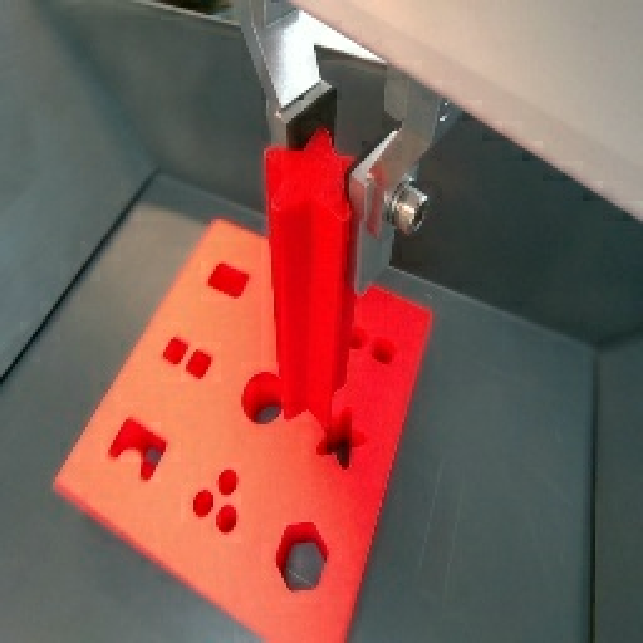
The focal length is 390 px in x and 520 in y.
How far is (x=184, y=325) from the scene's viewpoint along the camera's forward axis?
1.157ft

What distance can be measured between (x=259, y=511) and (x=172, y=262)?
0.847 ft

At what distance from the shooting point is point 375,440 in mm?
303

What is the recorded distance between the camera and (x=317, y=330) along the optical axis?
15.3 centimetres

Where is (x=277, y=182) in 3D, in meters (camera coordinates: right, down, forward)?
(-0.012, -0.034, 0.129)

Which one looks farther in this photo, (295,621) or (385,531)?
(385,531)

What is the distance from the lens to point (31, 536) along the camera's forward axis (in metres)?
0.324

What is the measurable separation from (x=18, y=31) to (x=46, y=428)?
0.327m

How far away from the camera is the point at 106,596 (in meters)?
0.304

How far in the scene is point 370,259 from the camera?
0.433 feet

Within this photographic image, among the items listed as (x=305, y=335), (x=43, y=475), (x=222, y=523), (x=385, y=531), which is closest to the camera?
(x=305, y=335)

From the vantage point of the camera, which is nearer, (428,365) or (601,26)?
(601,26)

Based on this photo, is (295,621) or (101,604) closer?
(295,621)

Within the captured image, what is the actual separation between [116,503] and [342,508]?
16.6 centimetres

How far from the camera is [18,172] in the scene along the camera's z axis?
41.1 centimetres

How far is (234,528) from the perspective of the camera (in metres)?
0.278

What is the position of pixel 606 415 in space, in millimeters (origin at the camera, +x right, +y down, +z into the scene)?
(261, 63, 346)

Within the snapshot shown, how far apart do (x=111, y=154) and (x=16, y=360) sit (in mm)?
210

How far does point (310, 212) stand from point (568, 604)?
322 millimetres

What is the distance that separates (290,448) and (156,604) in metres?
0.138

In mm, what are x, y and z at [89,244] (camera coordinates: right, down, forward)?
(-261, -67, 452)

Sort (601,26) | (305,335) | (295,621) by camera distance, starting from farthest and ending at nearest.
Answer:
(295,621)
(305,335)
(601,26)

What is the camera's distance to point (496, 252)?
1.255 feet
